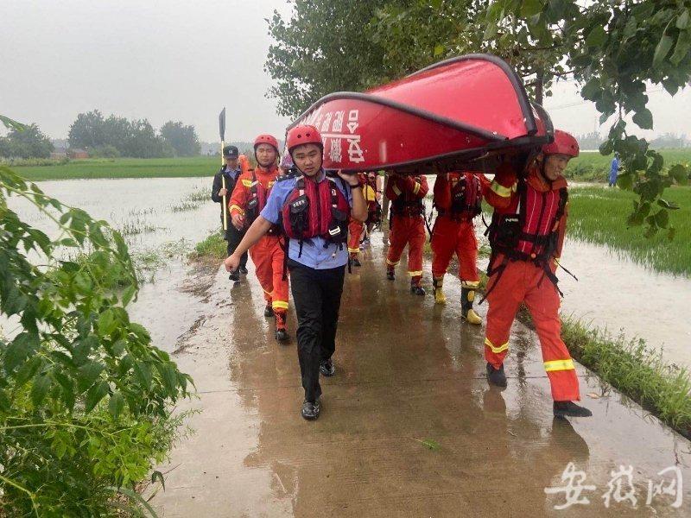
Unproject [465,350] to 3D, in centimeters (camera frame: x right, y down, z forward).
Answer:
(99, 75, 388)

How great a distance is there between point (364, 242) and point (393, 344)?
4.36 meters

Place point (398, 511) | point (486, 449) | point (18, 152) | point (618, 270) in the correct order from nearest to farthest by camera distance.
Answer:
point (398, 511) → point (486, 449) → point (618, 270) → point (18, 152)

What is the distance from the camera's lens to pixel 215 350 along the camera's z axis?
13.2 feet

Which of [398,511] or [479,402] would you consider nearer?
[398,511]

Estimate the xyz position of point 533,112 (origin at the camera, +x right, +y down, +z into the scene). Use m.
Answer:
(0.94, -0.74, 2.39)

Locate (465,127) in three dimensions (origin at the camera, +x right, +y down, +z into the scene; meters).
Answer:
(0.61, -0.67, 2.42)

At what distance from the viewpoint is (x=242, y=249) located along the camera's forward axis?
3.04 meters

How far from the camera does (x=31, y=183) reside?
1.44 meters

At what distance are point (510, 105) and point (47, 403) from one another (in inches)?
94.1

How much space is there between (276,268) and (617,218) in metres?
8.45

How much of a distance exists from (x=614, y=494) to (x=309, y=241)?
82.4 inches

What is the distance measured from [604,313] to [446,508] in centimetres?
359

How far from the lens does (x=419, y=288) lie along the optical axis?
5.43 meters

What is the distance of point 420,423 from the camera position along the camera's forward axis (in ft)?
9.32

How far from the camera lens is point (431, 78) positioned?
296cm

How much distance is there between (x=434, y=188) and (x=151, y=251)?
20.7ft

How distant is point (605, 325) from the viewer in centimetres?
437

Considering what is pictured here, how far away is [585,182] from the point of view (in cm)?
2656

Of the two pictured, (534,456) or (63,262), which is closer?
(63,262)

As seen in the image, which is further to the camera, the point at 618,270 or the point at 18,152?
the point at 18,152

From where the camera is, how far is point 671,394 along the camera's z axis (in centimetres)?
292

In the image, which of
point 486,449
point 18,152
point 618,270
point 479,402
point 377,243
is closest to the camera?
point 486,449
